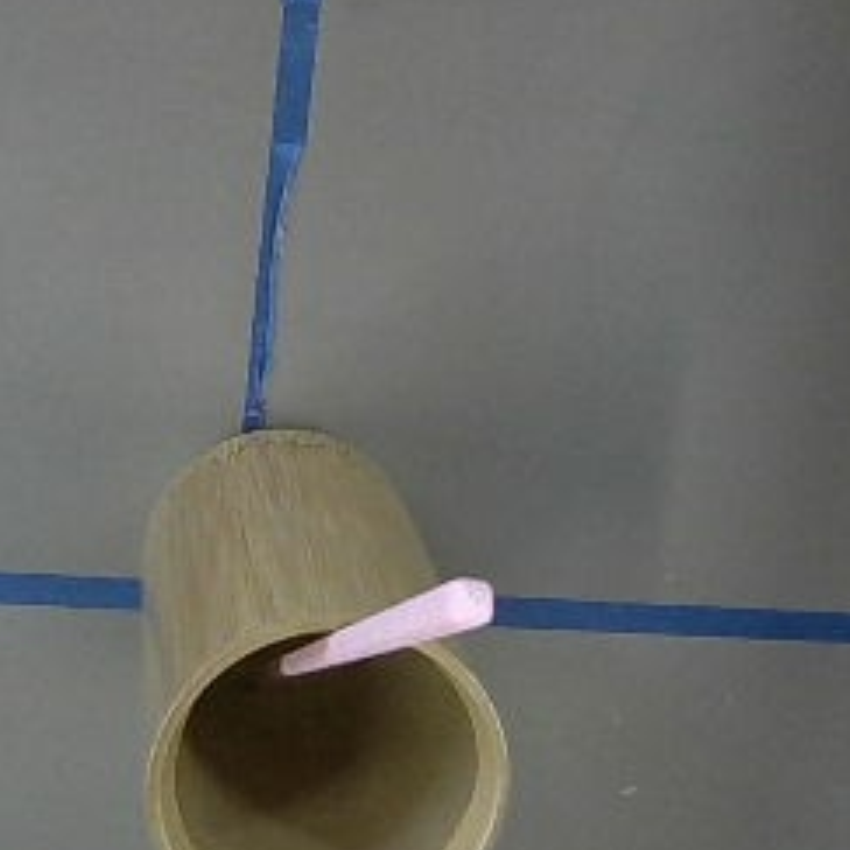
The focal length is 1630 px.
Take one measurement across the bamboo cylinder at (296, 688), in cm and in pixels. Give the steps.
Actual span ≈ 7.3 cm
Edges: (153, 691), (482, 686)
Span in the image = √((482 - 153)² + (691 - 686)²) = 329 px
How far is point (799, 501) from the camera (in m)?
0.49
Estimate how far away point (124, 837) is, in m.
0.50
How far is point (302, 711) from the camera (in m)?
0.46
